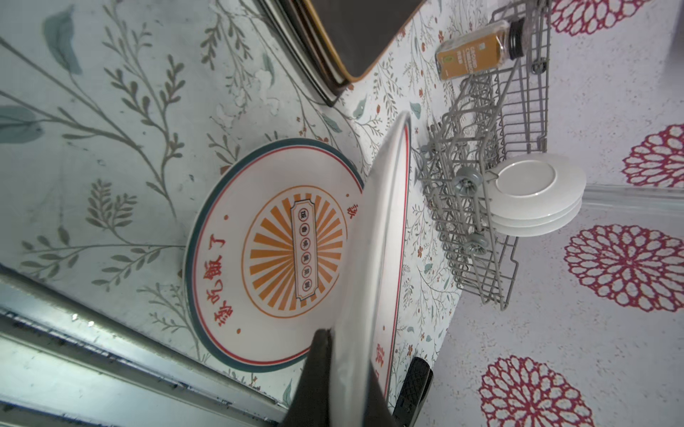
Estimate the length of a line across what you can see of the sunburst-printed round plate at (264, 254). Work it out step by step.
Real span ~ 16.4 cm
Opposite edges: (245, 369), (290, 139)
Apparent span = sqrt((290 - 245)**2 + (369 - 139)**2) = 234 px
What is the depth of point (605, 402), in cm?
41.6
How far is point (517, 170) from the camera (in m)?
0.520
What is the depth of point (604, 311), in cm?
49.4
